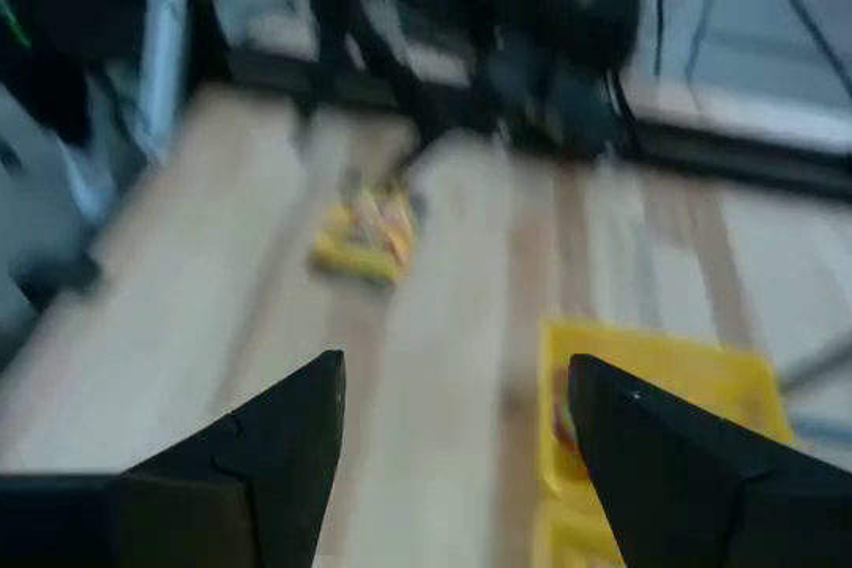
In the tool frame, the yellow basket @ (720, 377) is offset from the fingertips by 20.1cm to the right, 12.6cm down and 20.9cm forward.
